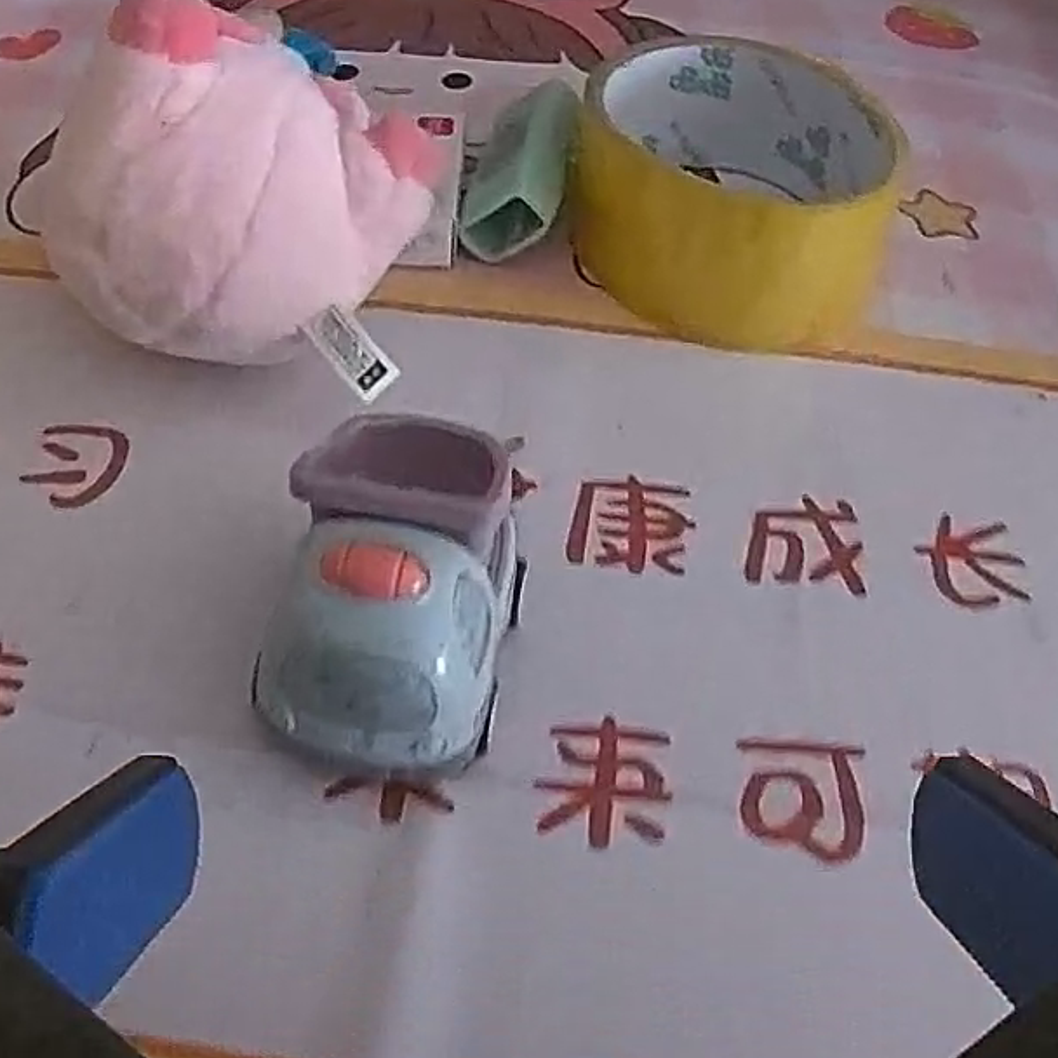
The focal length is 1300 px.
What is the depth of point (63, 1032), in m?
0.065
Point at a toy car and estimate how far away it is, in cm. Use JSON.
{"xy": [395, 616], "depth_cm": 20.5}
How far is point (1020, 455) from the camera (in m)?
0.296
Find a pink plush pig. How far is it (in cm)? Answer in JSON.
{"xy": [230, 181], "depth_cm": 25.2}
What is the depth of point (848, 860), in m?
0.219
